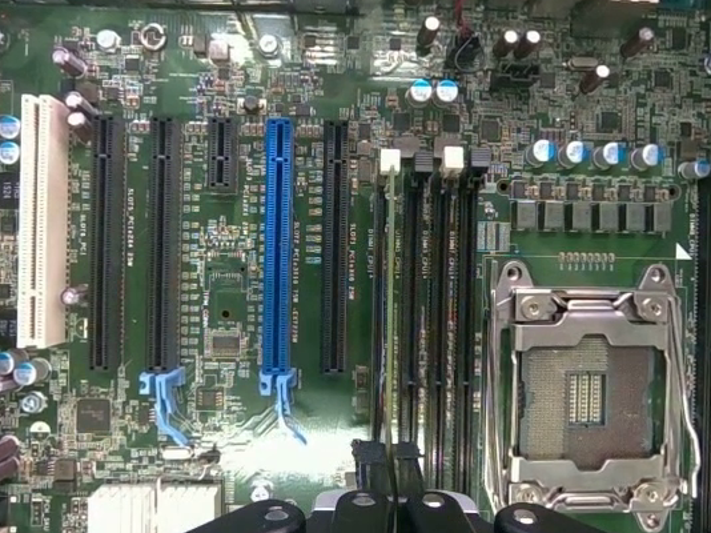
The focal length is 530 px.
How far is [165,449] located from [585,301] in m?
0.17

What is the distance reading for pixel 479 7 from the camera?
0.20m

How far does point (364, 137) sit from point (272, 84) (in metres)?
0.04

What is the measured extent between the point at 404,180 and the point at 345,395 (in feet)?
0.27

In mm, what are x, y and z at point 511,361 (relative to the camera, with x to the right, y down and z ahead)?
(59, 36, 195)

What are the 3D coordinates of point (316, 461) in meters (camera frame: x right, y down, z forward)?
(-0.015, 0.073, 0.195)

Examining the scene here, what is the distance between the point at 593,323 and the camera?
0.627ft

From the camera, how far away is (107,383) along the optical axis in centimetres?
19.3

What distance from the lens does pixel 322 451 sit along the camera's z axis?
0.641 ft

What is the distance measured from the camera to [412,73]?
0.20 m

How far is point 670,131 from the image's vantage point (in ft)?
0.66

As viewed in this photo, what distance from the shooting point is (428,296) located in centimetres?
19.6

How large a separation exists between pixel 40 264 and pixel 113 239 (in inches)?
0.97

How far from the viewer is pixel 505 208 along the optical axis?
0.20 metres

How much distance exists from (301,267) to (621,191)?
0.411 ft

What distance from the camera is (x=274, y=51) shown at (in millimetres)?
193

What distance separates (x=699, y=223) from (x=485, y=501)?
135 millimetres

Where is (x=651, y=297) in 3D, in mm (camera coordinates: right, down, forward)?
(111, 12, 194)
